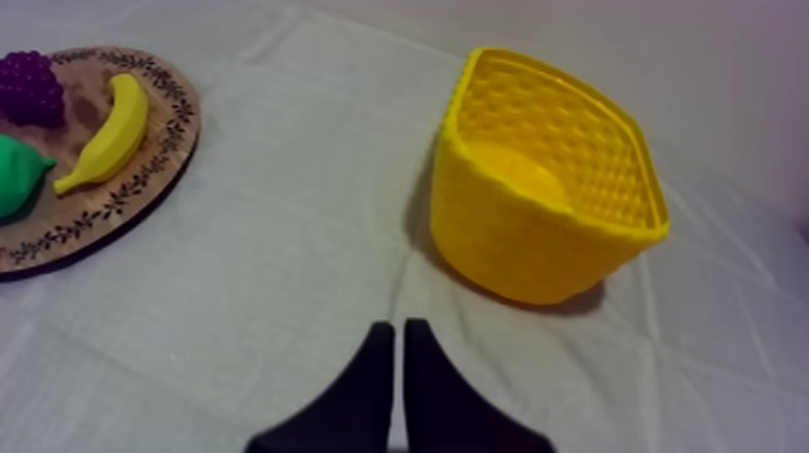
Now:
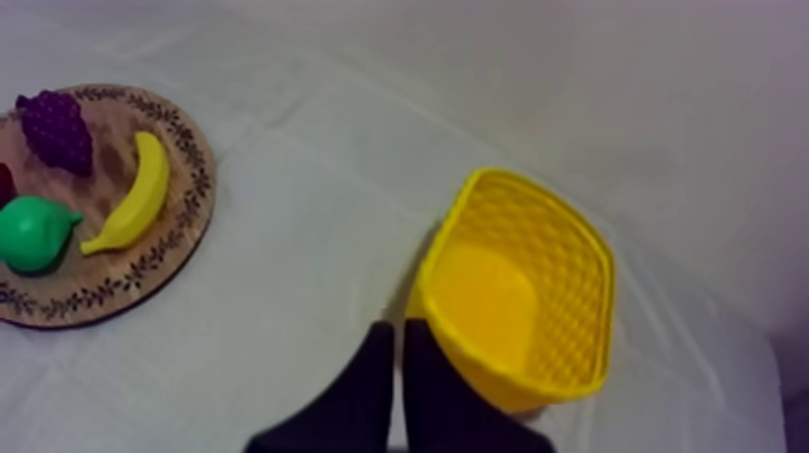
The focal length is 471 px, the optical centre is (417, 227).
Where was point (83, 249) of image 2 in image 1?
[57, 188]
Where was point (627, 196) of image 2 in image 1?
[628, 95]
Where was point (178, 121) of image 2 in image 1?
[154, 65]
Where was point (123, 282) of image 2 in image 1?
[102, 212]
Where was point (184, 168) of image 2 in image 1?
[164, 101]
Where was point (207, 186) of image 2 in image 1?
[191, 113]
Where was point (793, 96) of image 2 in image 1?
out of view
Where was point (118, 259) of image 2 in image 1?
[96, 192]
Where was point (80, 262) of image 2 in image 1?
[53, 203]
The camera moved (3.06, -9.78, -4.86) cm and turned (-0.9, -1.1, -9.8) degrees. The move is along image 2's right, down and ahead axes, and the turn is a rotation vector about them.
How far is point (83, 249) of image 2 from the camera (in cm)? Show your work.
In image 1: (57, 188)
Lens distortion: too large to triangulate
Estimated depth ≈ 32.7 cm
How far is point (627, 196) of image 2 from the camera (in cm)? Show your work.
In image 1: (628, 95)
Lens distortion: too large to triangulate
Estimated depth ≈ 64.4 cm
